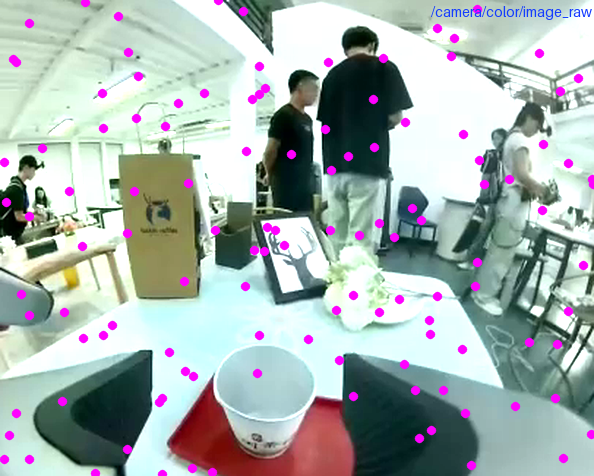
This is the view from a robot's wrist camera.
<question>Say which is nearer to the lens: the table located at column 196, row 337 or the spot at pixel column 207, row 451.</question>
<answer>The spot at pixel column 207, row 451.</answer>
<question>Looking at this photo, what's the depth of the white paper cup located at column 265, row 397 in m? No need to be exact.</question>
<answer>Roughly 0.18 metres.</answer>
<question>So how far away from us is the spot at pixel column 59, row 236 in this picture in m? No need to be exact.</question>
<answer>Roughly 1.18 metres.</answer>
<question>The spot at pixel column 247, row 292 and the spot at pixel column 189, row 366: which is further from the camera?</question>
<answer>The spot at pixel column 247, row 292.</answer>
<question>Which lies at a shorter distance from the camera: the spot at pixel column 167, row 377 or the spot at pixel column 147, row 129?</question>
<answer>The spot at pixel column 167, row 377.</answer>
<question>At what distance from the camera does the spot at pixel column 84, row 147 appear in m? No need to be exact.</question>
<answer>Roughly 3.41 metres.</answer>
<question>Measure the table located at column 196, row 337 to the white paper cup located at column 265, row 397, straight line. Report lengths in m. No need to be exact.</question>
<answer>Roughly 0.16 metres.</answer>
